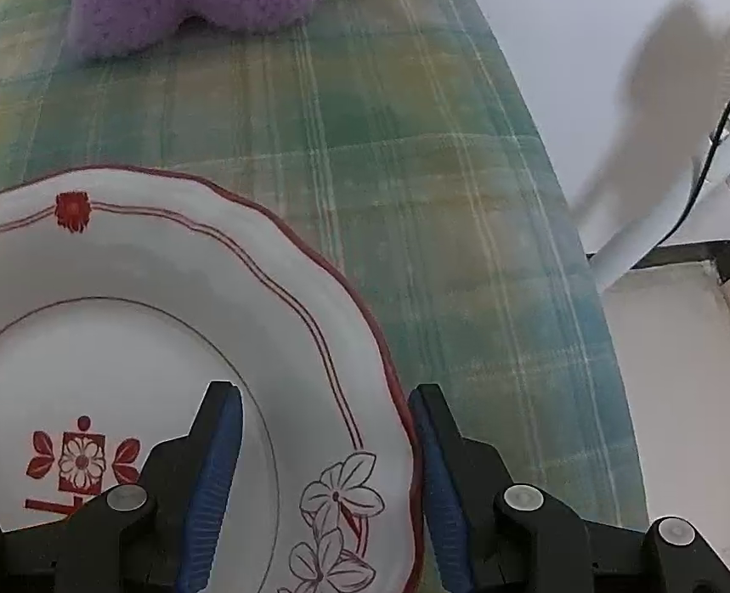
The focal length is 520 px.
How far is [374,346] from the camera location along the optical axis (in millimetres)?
115

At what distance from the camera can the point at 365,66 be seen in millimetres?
207

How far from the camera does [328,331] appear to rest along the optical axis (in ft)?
0.390

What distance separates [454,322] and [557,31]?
389 millimetres

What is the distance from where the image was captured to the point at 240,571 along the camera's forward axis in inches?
4.59

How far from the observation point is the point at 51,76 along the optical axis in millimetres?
197

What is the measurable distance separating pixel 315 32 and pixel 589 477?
0.684 ft

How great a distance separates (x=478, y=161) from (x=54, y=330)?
158 mm

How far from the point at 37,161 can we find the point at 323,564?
18.3 centimetres

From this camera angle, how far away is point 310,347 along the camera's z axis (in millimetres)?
120

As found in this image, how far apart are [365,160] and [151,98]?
0.309 feet

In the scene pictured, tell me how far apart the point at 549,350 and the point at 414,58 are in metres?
0.135

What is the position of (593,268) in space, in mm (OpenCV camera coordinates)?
(262, -30, 560)

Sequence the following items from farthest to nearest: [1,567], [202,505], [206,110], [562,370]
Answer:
1. [206,110]
2. [562,370]
3. [202,505]
4. [1,567]

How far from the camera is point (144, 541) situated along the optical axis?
0.070 m

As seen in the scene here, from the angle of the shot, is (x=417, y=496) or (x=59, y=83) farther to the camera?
(x=59, y=83)

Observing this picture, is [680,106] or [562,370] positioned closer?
[562,370]

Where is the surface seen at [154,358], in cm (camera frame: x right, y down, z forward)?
(-5.8, 1.8, 13.8)

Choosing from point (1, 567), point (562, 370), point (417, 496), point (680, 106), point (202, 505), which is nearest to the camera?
point (1, 567)

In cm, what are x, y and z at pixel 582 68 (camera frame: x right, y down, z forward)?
(22.8, -22.9, 46.8)

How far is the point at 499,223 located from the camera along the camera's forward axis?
0.180 metres

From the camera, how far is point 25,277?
0.134 m

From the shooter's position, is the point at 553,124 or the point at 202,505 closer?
the point at 202,505
